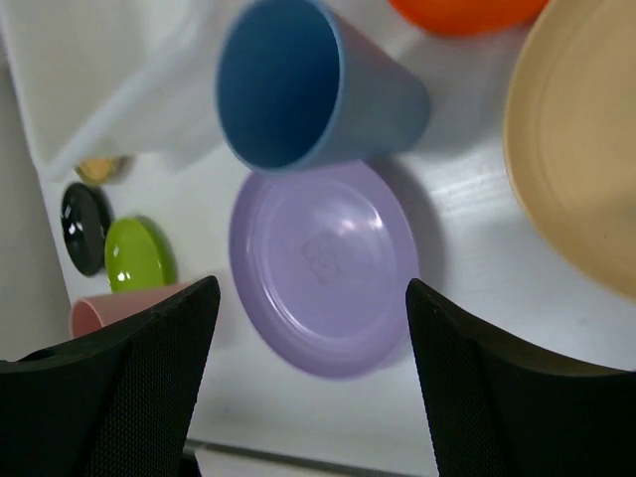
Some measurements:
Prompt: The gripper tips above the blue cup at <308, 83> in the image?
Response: No.

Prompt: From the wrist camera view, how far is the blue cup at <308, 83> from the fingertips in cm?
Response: 15.5 cm.

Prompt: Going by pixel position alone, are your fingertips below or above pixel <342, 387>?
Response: Above.

